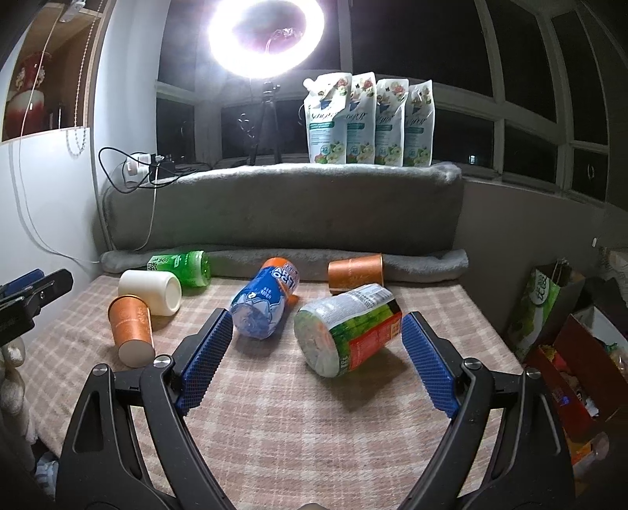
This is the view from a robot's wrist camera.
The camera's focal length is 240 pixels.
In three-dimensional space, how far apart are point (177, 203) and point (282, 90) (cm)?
About 86.0 centimetres apart.
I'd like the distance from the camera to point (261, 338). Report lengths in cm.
It's roughly 28.7 centimetres from the lens.
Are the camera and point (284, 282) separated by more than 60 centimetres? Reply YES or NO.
NO
